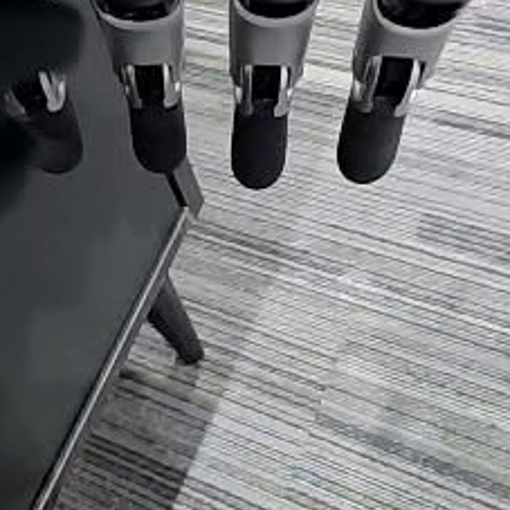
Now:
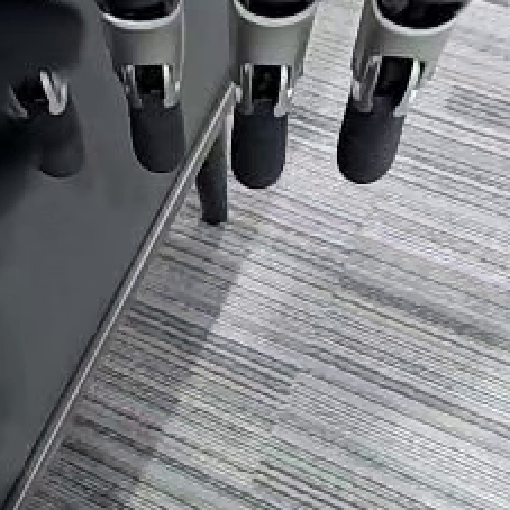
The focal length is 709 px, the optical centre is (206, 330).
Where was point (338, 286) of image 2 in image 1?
[314, 424]
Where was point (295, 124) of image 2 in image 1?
[267, 260]
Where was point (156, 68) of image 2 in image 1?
on the gripper
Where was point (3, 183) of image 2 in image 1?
on the gripper
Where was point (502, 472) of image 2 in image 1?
out of view
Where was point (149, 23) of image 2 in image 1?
on the gripper
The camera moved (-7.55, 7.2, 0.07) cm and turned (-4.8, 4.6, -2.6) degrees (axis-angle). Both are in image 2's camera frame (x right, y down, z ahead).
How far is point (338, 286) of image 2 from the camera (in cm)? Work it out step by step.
Same point in image 1: (314, 424)
Lens distortion: small
Without the rotation = (314, 424) rotated by (4.8, -4.6, 2.6) degrees = (253, 367)
Parallax in x = 253 - 338 = -85 px
Pixels from centre = 253 - 206 = 47 px
Depth = (focal length * move right - pixels from centre * move ahead) / parallax = (709 * (-7.55) - 47 * 0.07) / (-85) = (-5352.95 - 3.29) / (-85) = -5356.24 / (-85) = 63.0 cm
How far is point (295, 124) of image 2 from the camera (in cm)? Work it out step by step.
Same point in image 1: (267, 260)
Lens distortion: small
Without the rotation = (267, 260) rotated by (4.8, -4.6, 2.6) degrees = (215, 201)
Parallax in x = 215 - 295 = -80 px
Pixels from centre = 215 - 206 = 9 px
Depth = (focal length * move right - pixels from centre * move ahead) / parallax = (709 * (-7.55) - 9 * 0.07) / (-80) = (-5352.95 - 0.63) / (-80) = -5353.58 / (-80) = 66.9 cm
